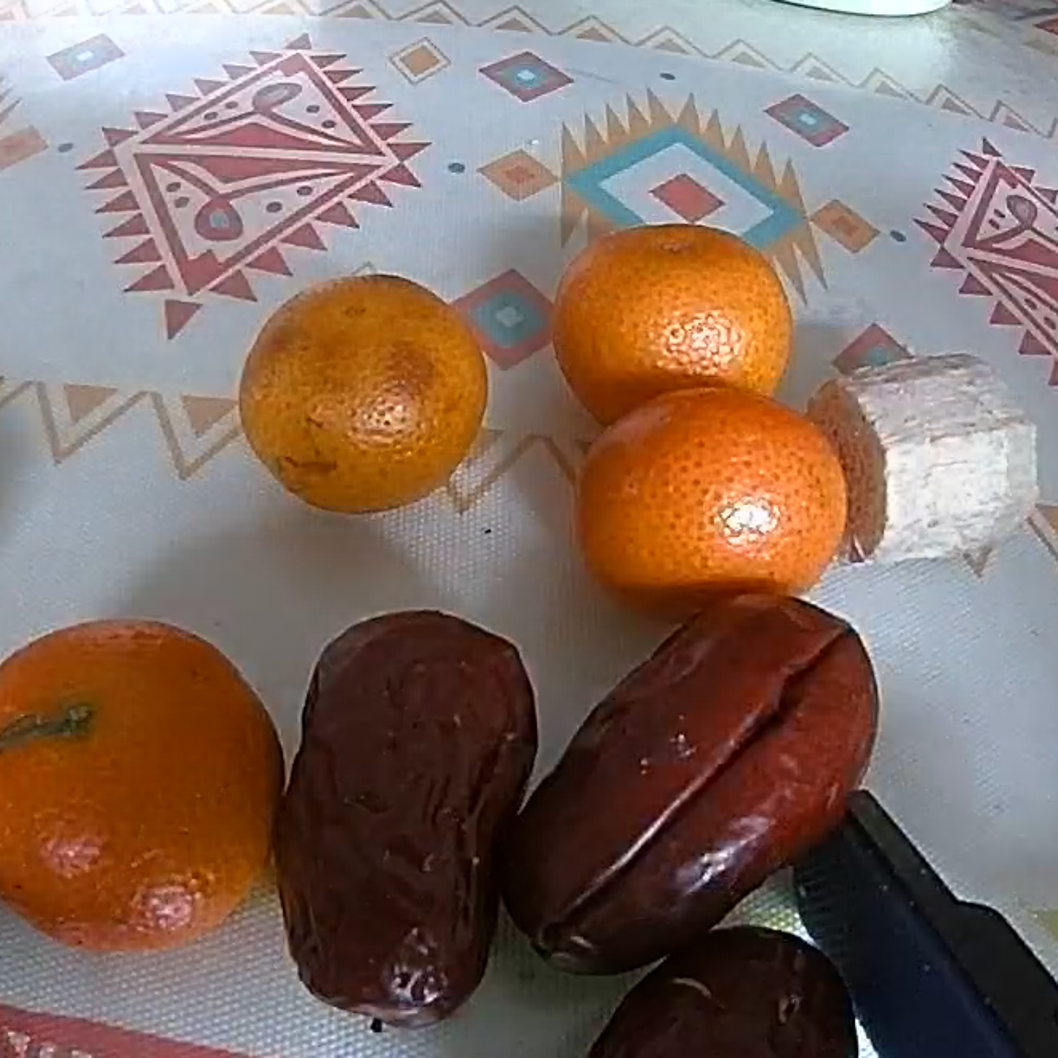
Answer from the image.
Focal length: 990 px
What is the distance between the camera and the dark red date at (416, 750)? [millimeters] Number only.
95
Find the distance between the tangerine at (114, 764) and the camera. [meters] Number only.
0.089
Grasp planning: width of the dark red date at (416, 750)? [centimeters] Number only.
2.2
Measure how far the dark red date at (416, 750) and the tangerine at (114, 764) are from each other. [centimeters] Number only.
2.9
